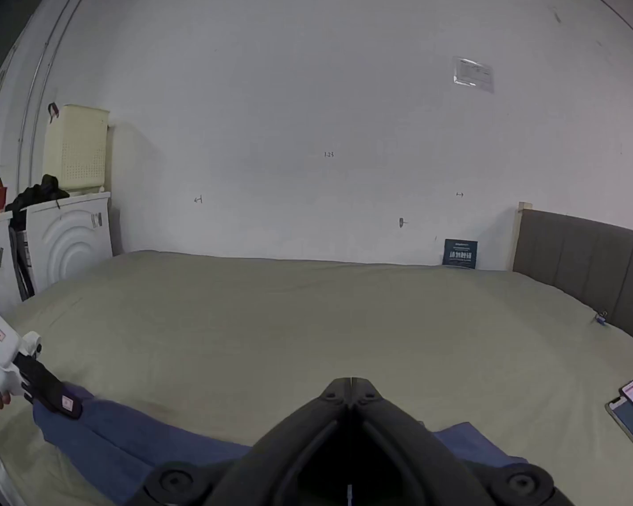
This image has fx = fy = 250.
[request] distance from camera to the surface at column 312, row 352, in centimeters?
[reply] 42.9 cm
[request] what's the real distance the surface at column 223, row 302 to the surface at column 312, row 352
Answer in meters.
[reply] 0.323 m
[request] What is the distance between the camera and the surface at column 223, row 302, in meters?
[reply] 0.640 m
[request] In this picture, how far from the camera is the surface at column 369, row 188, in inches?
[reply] 41.8 in
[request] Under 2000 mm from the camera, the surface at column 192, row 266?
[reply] yes
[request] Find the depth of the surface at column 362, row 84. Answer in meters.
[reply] 0.956 m
